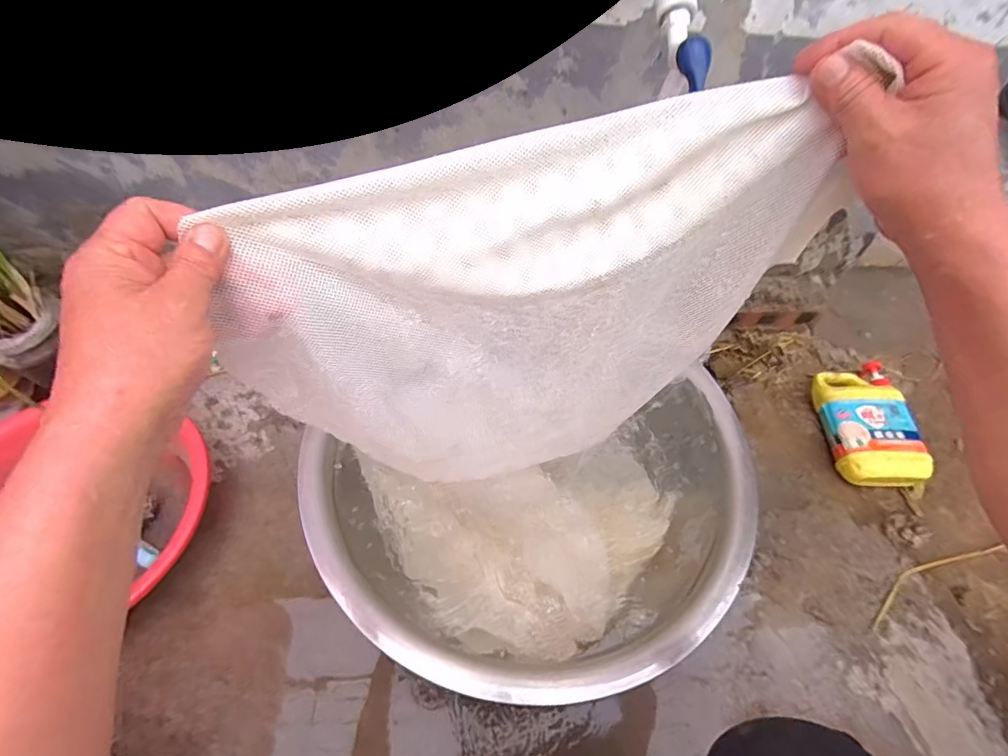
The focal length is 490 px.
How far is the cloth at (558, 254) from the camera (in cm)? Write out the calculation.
Opposite edges: (216, 351), (849, 198)
Actual size: about 55.2 cm
Size in pixels = sqrt((849 - 216)^2 + (351 - 198)^2) = 651 px
Depth = focal length * actual size / size in pixels = 490 * 55.2 / 651 = 41.5 cm
